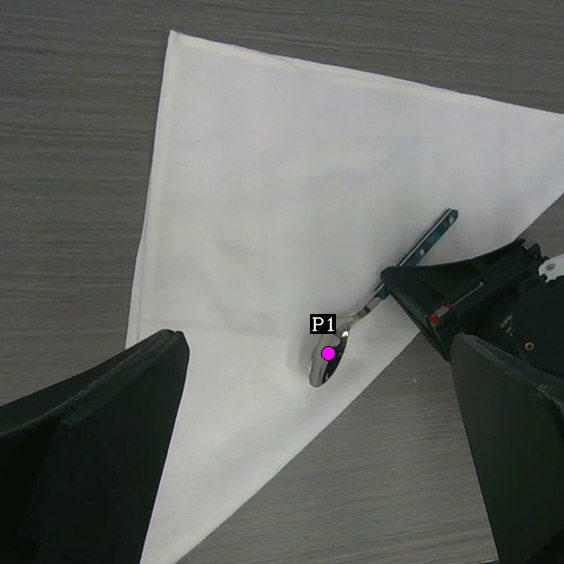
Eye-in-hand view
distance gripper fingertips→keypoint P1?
24.3 centimeters
